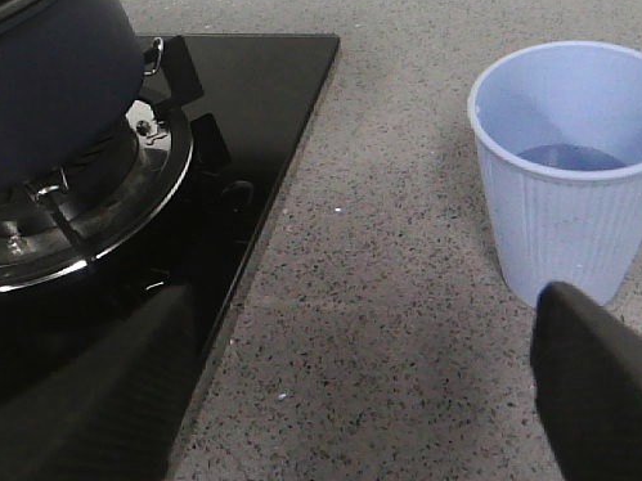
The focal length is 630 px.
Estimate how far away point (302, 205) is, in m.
0.37
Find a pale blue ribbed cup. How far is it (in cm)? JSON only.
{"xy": [586, 124], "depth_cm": 28.9}
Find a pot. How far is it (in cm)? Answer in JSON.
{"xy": [48, 53], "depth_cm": 29.3}
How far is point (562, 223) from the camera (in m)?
0.24
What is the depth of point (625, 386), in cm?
8.5
